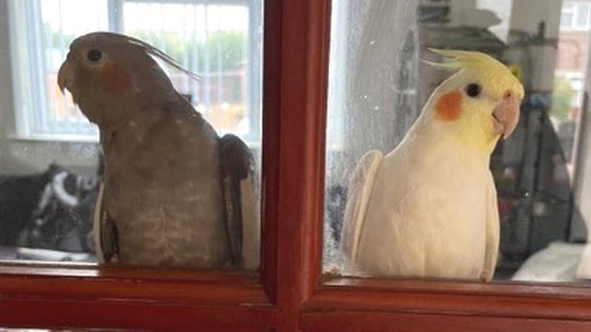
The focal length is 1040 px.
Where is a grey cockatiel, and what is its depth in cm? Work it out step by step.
Pixel: (161, 162)
Opposite edges: (88, 34), (219, 266)
Size in pixels = √((219 − 88)² + (266 − 34)²) = 266 px
True size ≈ 14.5 cm
Depth = focal length × true size ÷ size in pixels = 1040 × 14.5 ÷ 266 = 56.7 cm
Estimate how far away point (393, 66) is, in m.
0.573
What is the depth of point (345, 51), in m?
0.538
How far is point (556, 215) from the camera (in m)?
0.595
